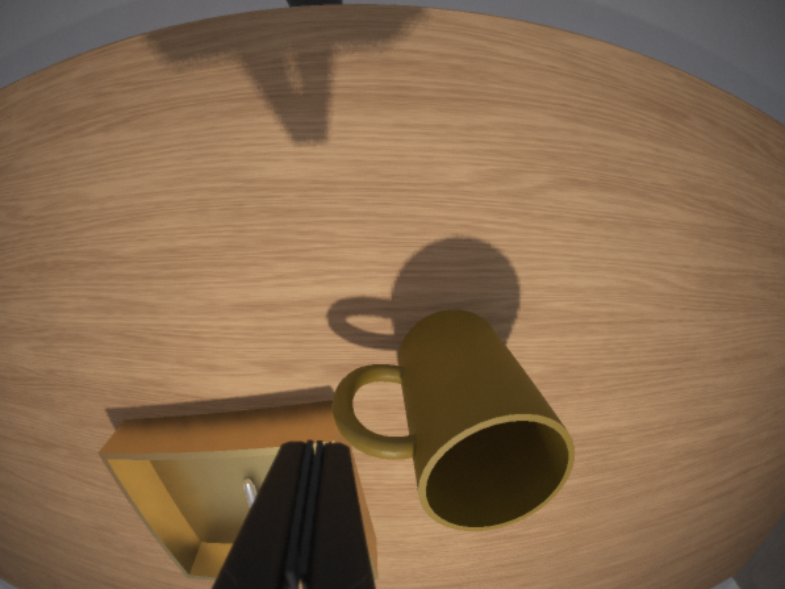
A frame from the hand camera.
What's the distance between the gripper's fingertips and the plug (inches)? 9.2
Before grasping the tray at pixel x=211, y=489, what lateral and vertical alignment move is needed (inches)? left by 4.7; down by 7.2
How far ahead of your fingertips is the mug, counting only the way the gripper faces (inches)? 2.3
How far is pixel x=78, y=101 from the end effector fingertips (inches)? 10.5
where's pixel x=772, y=224 from the tool tip, lateral vertical and depth
(in inches) right by 14.8; up by 2.1; forward by 6.0
Which way is the mug, left or right of the gripper jaws? right
